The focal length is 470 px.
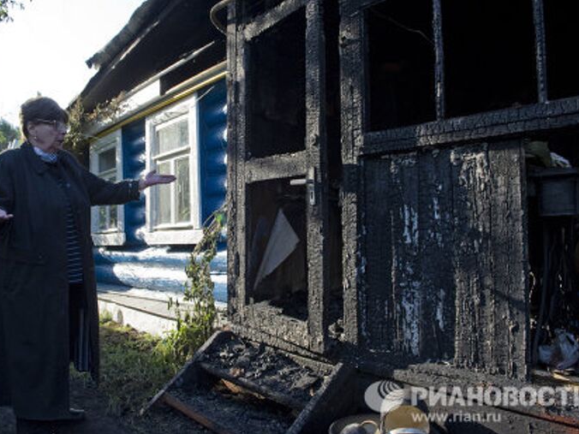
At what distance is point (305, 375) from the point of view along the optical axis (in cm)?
276

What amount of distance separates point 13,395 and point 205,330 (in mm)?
1536

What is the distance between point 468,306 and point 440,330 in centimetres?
20

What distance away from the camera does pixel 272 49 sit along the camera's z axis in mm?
3546

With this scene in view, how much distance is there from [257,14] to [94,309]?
2343mm

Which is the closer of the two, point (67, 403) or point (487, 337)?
point (487, 337)

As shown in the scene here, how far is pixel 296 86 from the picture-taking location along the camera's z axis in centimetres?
375

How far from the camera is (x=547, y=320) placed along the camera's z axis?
237cm

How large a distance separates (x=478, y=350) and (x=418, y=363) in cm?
32

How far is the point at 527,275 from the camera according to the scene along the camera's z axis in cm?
204

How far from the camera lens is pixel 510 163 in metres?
2.09

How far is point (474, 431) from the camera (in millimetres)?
2154

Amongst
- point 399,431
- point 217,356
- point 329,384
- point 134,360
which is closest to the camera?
point 399,431

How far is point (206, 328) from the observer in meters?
3.79

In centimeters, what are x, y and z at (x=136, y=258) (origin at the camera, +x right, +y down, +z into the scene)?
(-208, 56, 628)

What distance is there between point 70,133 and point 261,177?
5386mm

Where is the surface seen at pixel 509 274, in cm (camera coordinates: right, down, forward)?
(97, 25, 209)

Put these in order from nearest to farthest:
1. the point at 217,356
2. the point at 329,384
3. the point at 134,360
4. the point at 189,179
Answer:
the point at 329,384
the point at 217,356
the point at 134,360
the point at 189,179

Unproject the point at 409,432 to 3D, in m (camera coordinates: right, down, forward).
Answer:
(0.50, 0.89, 1.94)

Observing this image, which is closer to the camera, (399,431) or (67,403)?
(399,431)

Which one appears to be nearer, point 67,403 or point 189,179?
point 67,403

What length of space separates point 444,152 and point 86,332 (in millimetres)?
2371

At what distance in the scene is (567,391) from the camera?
6.42 feet
